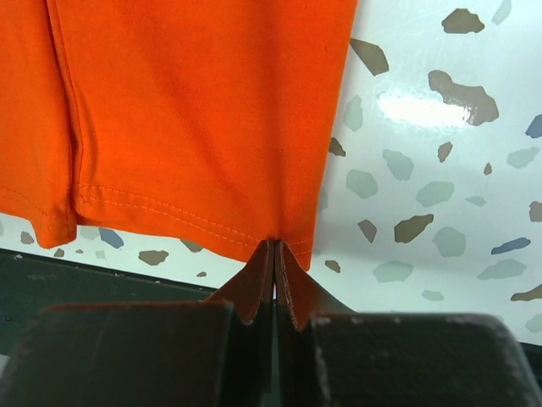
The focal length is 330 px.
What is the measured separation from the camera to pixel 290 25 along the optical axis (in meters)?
0.117

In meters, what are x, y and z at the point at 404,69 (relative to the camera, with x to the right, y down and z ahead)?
(0.046, -0.051, 0.121)

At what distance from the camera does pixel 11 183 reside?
17.0 centimetres

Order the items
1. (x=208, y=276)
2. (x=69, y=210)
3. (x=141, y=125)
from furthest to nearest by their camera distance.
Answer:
(x=208, y=276) → (x=69, y=210) → (x=141, y=125)

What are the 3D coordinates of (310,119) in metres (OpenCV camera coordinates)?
(0.013, -0.035, 0.131)

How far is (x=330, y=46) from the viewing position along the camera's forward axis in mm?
118

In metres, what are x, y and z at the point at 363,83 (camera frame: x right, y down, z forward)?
(0.033, -0.048, 0.126)

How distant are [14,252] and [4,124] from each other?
0.305 feet

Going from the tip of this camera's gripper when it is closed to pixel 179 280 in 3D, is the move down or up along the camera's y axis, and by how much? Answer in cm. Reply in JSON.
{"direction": "down", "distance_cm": 2.4}

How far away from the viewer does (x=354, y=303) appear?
0.610 ft

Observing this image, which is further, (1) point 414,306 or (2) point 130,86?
(1) point 414,306

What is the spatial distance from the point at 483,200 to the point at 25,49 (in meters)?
0.201

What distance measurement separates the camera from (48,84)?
0.140 m

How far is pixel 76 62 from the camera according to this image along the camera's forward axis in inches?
5.33

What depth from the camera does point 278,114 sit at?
0.432ft

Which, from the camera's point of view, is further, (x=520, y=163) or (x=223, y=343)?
(x=520, y=163)

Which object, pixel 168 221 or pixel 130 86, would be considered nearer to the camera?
pixel 130 86

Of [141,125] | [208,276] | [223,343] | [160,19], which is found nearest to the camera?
[223,343]

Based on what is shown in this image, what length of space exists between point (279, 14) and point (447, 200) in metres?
0.102

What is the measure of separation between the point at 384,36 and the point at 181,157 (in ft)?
0.312

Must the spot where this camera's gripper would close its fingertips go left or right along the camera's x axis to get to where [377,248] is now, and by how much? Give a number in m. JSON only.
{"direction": "right", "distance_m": 0.051}

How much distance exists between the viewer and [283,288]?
0.091 metres

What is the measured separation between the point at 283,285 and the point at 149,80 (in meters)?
0.100

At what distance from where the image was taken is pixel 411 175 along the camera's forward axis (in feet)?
0.467

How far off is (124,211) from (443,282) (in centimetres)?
16.5

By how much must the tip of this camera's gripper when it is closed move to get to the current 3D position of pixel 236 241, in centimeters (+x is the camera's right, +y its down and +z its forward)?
(-1.9, -0.2, 1.6)

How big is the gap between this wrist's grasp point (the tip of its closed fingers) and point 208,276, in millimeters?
61
